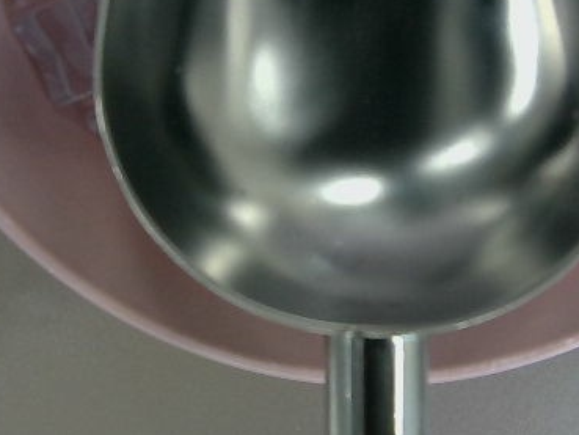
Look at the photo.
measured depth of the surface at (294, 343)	17.0 cm
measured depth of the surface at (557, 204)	12.7 cm
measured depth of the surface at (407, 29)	13.7 cm
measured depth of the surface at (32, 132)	17.4 cm
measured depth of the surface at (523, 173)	13.1 cm
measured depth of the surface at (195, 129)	13.5 cm
